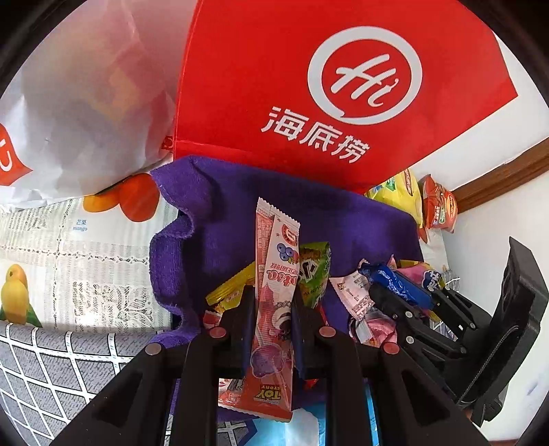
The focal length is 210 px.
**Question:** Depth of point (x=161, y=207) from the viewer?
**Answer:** 17.6 cm.

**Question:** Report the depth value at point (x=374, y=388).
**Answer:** 5.5 cm.

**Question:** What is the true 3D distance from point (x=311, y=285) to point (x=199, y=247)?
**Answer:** 9.6 cm.

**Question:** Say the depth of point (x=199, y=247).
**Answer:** 17.1 cm.

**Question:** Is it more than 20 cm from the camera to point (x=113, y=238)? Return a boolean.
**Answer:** False

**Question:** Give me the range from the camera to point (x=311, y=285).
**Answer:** 15.4 cm.

